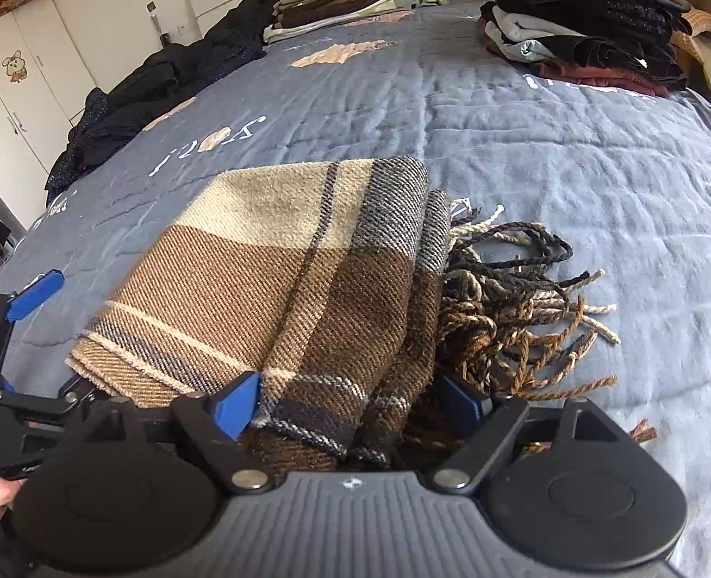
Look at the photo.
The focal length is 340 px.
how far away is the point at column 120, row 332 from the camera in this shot About 0.156 metres
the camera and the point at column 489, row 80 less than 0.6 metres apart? Yes
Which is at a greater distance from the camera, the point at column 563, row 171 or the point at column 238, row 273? The point at column 563, row 171
